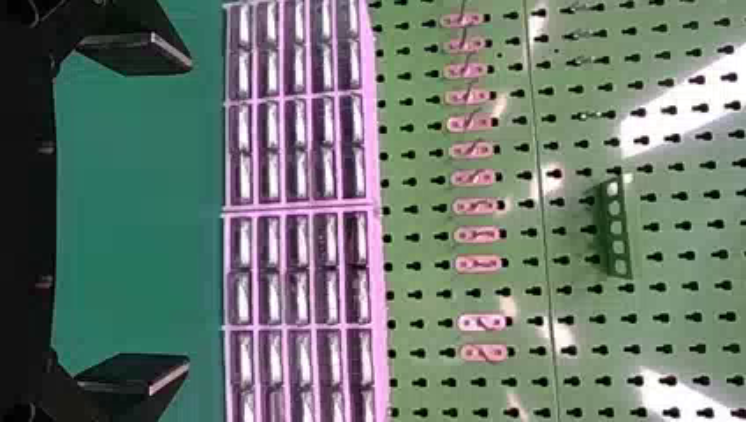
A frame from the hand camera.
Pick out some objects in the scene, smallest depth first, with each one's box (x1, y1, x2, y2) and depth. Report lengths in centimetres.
- pink storage rack: [223, 0, 389, 422], 52.1 cm
- green pegboard holder: [596, 174, 639, 280], 59.2 cm
- pink pegboard hook: [461, 345, 508, 364], 63.6 cm
- pink pegboard hook: [457, 313, 507, 332], 64.1 cm
- green metal pegboard: [369, 0, 746, 422], 64.4 cm
- pink pegboard hook: [456, 255, 503, 274], 65.6 cm
- pink pegboard hook: [454, 225, 503, 244], 65.9 cm
- pink pegboard hook: [454, 199, 503, 216], 66.7 cm
- pink pegboard hook: [450, 169, 498, 186], 66.8 cm
- pink pegboard hook: [449, 141, 493, 160], 67.3 cm
- pink pegboard hook: [447, 113, 498, 134], 67.9 cm
- pink pegboard hook: [445, 90, 491, 106], 68.6 cm
- pink pegboard hook: [445, 63, 489, 79], 69.0 cm
- pink pegboard hook: [445, 37, 487, 55], 69.2 cm
- pink pegboard hook: [440, 12, 486, 28], 69.9 cm

